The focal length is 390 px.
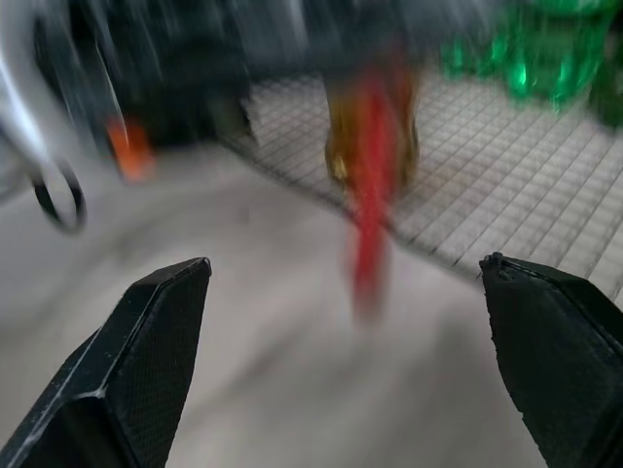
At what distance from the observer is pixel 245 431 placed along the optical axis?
0.14m

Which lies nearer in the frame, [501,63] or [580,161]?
[580,161]

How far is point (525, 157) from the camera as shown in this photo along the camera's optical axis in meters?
0.24

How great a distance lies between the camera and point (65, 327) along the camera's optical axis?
0.18 m

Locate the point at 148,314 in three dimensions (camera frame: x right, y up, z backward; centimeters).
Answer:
(-2.8, -1.4, -6.8)

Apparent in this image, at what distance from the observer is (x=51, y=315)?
0.19 m

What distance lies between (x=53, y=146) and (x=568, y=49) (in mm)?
299

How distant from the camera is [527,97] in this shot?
284mm

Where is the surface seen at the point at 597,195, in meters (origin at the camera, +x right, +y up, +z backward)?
(0.157, 0.021, -0.207)

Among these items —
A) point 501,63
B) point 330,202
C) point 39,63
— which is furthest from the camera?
point 501,63

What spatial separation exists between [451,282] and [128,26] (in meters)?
0.15

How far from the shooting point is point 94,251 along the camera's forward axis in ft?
0.71

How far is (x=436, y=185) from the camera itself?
0.23 m

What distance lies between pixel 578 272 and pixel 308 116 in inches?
8.07

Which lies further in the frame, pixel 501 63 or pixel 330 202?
pixel 501 63

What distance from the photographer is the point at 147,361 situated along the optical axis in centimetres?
6.5

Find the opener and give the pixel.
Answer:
(371,194)

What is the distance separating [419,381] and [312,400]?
4.0 centimetres
